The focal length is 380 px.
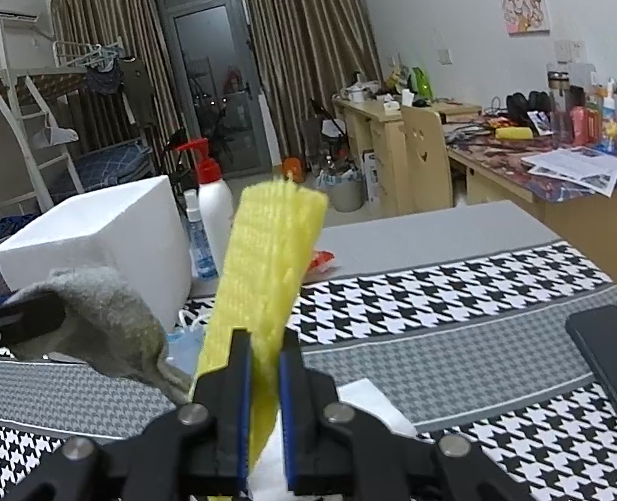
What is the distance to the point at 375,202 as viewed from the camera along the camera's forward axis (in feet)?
8.910

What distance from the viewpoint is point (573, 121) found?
2.872 feet

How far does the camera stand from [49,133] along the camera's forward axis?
1.760 m

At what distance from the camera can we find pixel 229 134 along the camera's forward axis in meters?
3.895

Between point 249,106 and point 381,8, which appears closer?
point 381,8

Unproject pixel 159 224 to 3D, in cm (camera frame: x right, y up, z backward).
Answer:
(-17.1, 3.0, -40.9)

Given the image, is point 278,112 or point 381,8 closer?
point 381,8

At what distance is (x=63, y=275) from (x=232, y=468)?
0.429 ft

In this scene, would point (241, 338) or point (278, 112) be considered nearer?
point (241, 338)

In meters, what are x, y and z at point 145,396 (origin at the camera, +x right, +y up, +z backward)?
(-0.156, -0.145, -0.324)

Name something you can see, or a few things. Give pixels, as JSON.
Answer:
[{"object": "yellow foam net sleeve", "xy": [270, 268]}]

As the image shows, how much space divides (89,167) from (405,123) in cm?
303.2

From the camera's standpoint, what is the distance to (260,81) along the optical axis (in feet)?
11.887

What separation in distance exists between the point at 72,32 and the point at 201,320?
14.231ft

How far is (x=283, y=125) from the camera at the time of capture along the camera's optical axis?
3.689m

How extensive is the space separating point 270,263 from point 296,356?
1.15 inches

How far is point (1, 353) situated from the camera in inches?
15.77

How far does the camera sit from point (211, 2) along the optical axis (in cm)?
326.2
